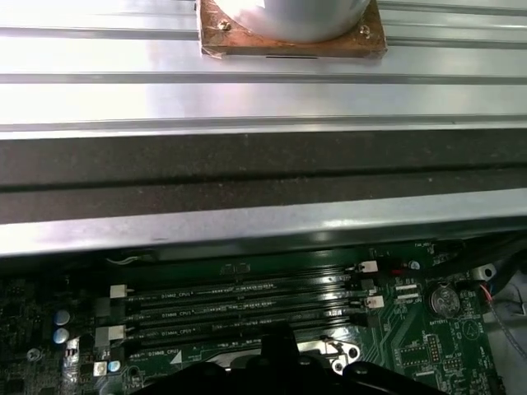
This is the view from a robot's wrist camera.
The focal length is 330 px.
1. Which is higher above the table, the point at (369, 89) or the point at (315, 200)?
The point at (315, 200).
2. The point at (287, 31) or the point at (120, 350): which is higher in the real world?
The point at (120, 350).
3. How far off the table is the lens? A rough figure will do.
23 cm.
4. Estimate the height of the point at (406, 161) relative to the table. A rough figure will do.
18 cm.
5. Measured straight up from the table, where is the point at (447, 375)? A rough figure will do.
3 cm.
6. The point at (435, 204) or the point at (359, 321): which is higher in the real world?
The point at (435, 204).
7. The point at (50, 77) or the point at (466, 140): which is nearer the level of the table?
The point at (50, 77).
